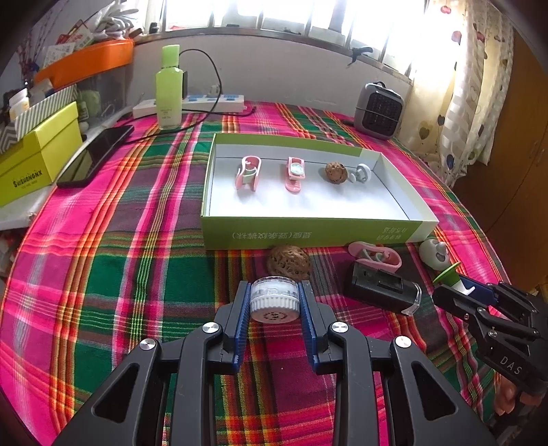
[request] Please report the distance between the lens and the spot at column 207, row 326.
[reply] About 7.9 cm
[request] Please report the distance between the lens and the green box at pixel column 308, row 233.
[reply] About 15.8 cm
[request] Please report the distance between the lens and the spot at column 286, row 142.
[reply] About 24.9 cm
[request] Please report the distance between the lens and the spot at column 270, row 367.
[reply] About 11.1 cm
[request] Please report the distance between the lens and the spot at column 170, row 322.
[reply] About 11.8 cm
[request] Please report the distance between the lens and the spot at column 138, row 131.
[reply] About 29.5 cm
